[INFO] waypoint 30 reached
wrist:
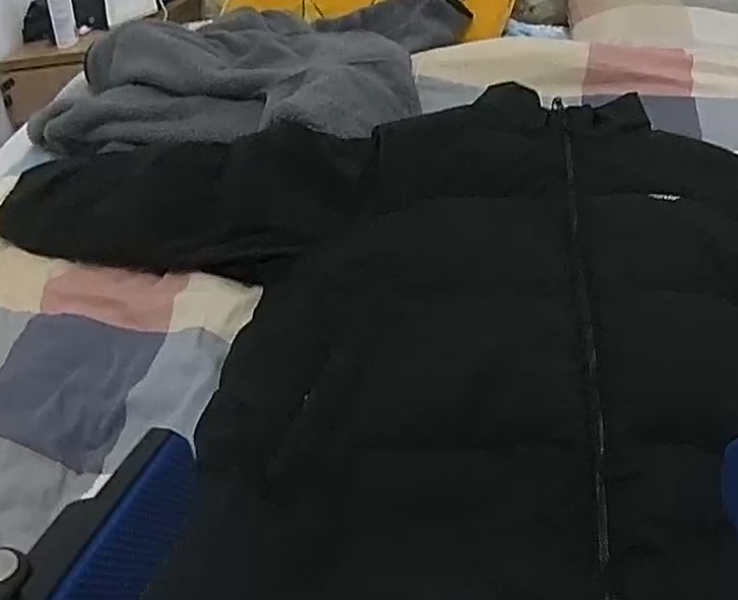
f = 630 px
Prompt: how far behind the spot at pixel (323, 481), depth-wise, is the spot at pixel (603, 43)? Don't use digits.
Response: Five hundred ninety-nine millimetres.

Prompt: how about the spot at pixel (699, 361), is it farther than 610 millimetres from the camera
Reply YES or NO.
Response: NO.

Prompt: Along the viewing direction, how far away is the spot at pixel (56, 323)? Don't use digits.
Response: Five hundred eighty-seven millimetres.

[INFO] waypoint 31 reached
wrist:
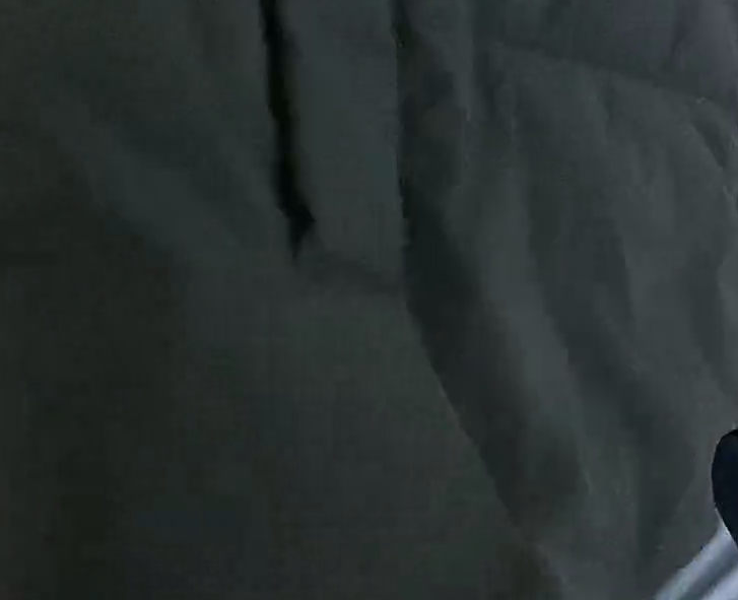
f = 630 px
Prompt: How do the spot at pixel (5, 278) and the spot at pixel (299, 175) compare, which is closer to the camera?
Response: The spot at pixel (5, 278).

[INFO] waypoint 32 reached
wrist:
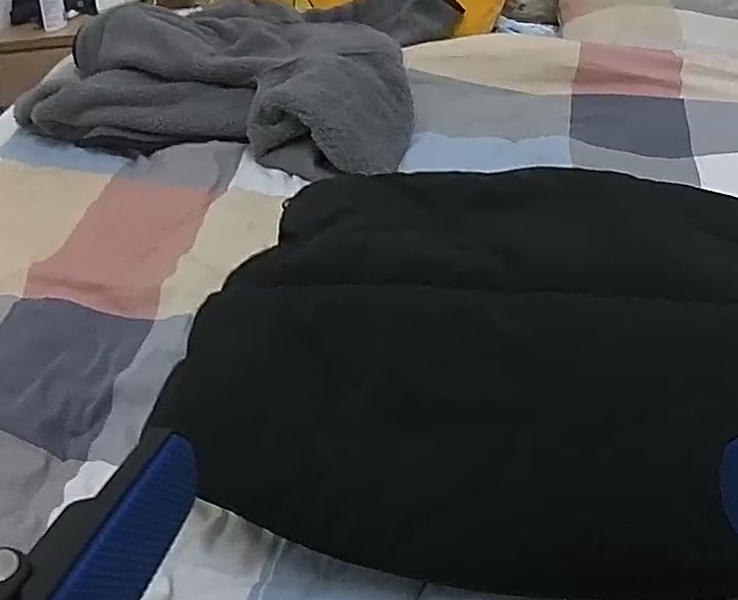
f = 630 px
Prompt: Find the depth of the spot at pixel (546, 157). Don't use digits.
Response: Seven hundred forty-one millimetres.

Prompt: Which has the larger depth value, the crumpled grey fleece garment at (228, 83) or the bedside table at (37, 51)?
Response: The bedside table.

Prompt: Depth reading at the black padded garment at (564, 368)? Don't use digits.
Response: Three hundred twenty-three millimetres.

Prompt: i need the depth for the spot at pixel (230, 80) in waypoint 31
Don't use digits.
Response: One hundred millimetres.

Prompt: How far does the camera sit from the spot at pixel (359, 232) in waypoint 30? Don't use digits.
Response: Six hundred four millimetres.

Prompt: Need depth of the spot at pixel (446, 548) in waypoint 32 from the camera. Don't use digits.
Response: Three hundred eighteen millimetres.

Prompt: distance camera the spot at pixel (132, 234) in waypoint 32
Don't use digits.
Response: Six hundred sixty millimetres.

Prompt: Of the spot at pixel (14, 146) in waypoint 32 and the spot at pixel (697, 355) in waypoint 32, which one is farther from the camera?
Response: The spot at pixel (14, 146) in waypoint 32.

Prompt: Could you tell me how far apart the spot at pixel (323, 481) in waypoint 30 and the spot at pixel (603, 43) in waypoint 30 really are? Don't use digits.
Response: Nine hundred thirty-nine millimetres.

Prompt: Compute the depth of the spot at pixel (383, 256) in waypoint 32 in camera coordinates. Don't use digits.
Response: Three hundred ninety millimetres.

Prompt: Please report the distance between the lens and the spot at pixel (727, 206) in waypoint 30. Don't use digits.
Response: Five hundred seventy-seven millimetres.

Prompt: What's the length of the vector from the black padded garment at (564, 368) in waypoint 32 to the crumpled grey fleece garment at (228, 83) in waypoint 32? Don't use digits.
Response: Six hundred sixty-six millimetres.

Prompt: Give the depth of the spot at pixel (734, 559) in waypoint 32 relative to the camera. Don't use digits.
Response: Two hundred eighty-nine millimetres.

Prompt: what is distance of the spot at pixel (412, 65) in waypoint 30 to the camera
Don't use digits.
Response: Nine hundred twenty-two millimetres.

